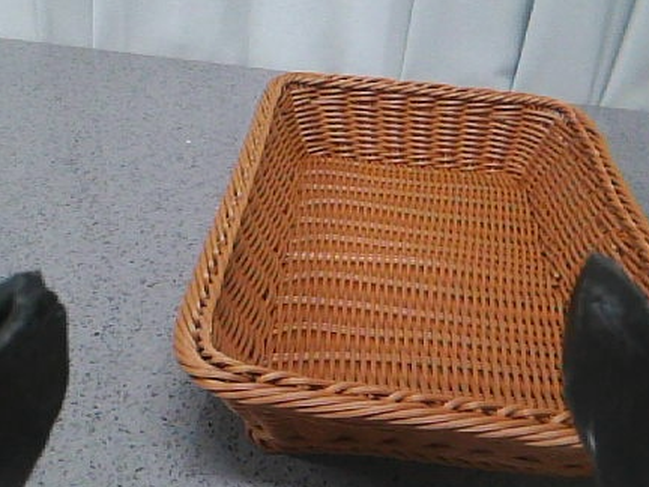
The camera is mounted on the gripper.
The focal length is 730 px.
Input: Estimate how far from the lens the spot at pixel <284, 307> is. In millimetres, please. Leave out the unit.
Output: 415
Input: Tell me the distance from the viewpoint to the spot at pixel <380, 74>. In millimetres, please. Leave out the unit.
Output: 742
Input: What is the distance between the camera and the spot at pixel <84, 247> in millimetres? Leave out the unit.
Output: 463
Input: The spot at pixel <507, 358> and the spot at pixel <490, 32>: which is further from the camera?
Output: spot at pixel <490, 32>
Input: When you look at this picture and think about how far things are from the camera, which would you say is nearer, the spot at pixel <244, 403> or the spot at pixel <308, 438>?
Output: spot at pixel <244, 403>
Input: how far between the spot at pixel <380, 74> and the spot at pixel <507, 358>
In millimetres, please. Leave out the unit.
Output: 418
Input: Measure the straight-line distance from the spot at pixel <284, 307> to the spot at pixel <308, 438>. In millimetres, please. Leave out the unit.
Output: 97
